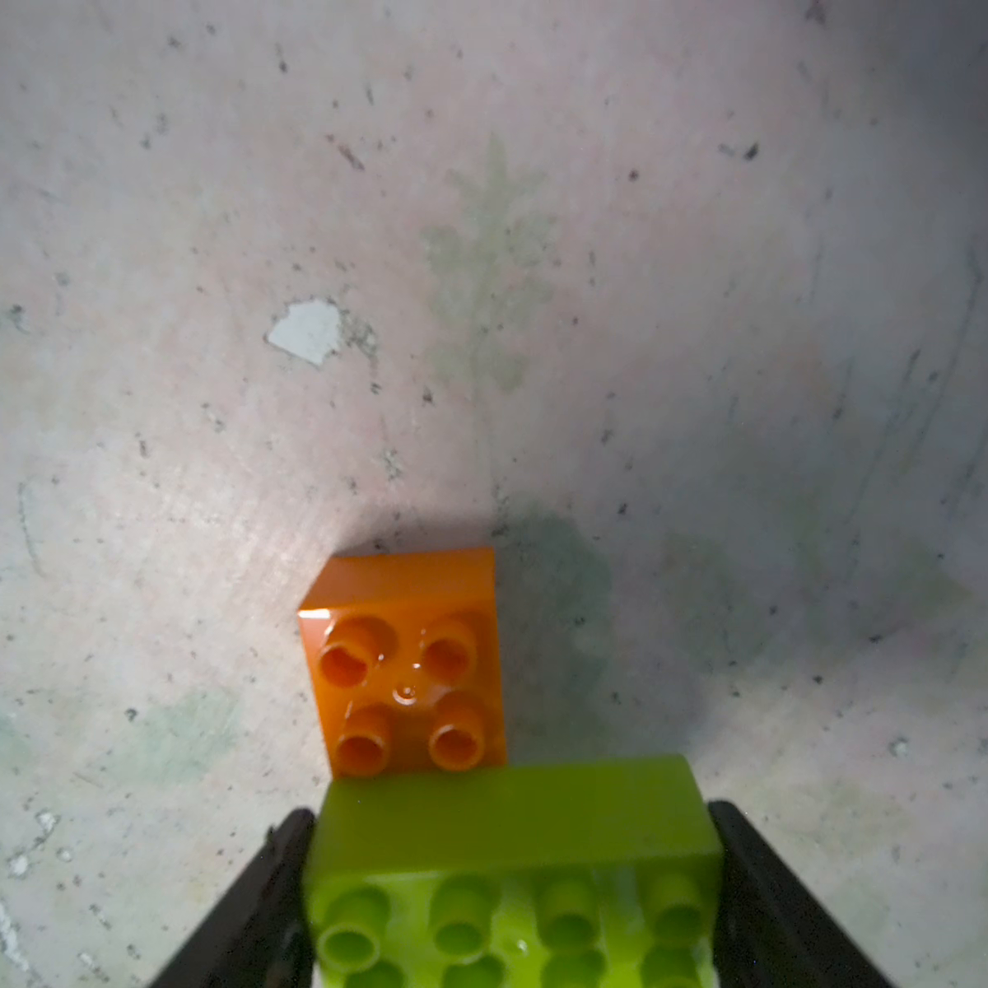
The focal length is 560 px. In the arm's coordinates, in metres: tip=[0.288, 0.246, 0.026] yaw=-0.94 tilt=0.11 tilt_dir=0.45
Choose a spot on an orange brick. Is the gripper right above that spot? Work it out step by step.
Orange brick: at (407, 676)
Spot straight below the gripper: (501, 825)
Gap right in the image ≈ -0.014 m
Gap up in the image ≈ 0.031 m
Image right, in the arm's axes = (cos(yaw), sin(yaw)) = (cos(-0.94), sin(-0.94)) = (0.590, -0.808)
Image up, in the arm's axes = (-sin(yaw), cos(yaw)) = (0.808, 0.590)
Move = gap right × image right + gap up × image up = -0.014 × (0.590, -0.808) + 0.031 × (0.808, 0.590) = (0.017, 0.030) m
Goal = tip + move = (0.288, 0.246) + (0.017, 0.030) = (0.305, 0.276) m
Length of the move = √(0.017² + 0.030²) = 0.034 m
Lined up (within 0.02 m)? 0.034 ≥ 0.02, so no
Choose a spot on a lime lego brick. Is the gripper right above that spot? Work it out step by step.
Lime lego brick: at (514, 855)
Spot straight below the gripper: (501, 825)
Gap right in the image ≈ 0.001 m
Gap up in the image ≈ 0.015 m, after correcting for the viewing angle (in raw pixels, the point is below the landing spot)
Image right, in the arm's axes = (cos(yaw), sin(yaw)) = (cos(-0.94), sin(-0.94)) = (0.590, -0.808)
Image up, in the arm's axes = (-sin(yaw), cos(yaw)) = (0.808, 0.590)
Move = gap right × image right + gap up × image up = 0.001 × (0.590, -0.808) + 0.015 × (0.808, 0.590) = (0.013, 0.008) m
Goal = tip + move = (0.288, 0.246) + (0.013, 0.008) = (0.301, 0.254) m
Length of the move = √(0.013² + 0.008²) = 0.015 m
Lined up (within 0.02 m)? 0.015 < 0.02, so yes
